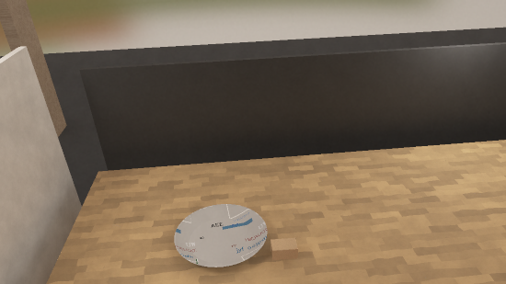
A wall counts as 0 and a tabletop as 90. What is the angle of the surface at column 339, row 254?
90 deg
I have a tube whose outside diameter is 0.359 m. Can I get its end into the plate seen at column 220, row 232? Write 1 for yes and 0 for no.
0
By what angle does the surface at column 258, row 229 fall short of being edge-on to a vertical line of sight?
56 deg
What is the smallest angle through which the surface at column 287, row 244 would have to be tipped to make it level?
2 deg
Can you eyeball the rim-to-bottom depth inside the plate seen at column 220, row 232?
0.022 m
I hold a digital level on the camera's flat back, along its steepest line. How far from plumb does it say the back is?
29 deg
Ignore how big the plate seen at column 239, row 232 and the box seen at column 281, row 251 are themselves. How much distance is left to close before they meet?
0.013 m
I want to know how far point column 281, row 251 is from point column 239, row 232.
0.149 m
